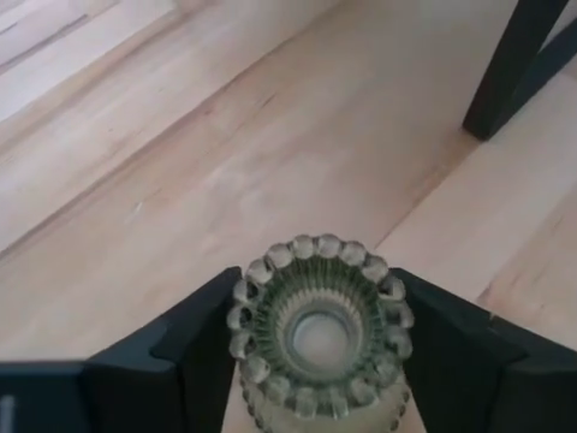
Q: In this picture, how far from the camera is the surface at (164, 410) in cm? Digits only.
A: 5.3
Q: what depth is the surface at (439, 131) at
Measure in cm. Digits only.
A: 21.3
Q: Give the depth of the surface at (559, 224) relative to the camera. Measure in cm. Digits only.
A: 18.3
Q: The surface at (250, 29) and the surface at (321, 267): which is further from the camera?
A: surface at (250, 29)
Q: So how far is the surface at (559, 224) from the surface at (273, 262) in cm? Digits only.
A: 15.8
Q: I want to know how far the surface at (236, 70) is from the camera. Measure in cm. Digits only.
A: 25.1
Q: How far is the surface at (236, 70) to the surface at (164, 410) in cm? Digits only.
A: 23.2
